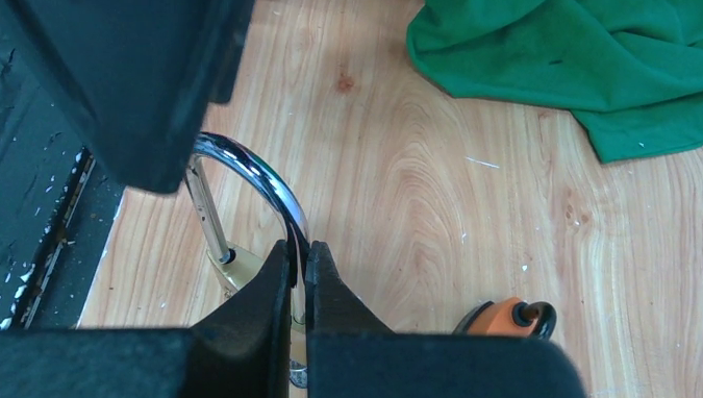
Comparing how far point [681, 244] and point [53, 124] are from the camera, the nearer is point [53, 124].
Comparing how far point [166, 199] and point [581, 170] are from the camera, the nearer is point [166, 199].
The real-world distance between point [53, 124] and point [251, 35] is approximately 5 inches.
